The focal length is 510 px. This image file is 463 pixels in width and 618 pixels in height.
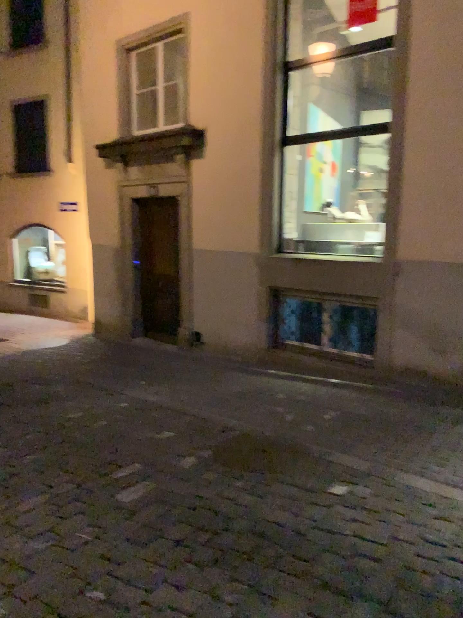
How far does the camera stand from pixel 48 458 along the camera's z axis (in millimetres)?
3645

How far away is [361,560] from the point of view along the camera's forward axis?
2.34m

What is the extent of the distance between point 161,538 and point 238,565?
1.50 ft

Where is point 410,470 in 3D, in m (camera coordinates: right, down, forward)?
(1.17, 1.10, 3.35)

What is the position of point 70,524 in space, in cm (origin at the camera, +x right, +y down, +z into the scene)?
(-85, 118, 272)

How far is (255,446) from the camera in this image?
12.6 feet

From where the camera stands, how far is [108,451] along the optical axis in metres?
3.76

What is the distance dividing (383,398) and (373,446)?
118 cm

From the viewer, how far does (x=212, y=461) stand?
11.7 feet

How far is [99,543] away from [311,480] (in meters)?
1.36

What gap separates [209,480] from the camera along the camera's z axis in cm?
326

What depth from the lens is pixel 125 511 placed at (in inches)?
112

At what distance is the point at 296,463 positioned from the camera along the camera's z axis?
3504 mm

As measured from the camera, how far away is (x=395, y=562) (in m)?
2.32

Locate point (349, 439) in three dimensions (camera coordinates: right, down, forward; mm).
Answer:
(910, 1047, 3910)
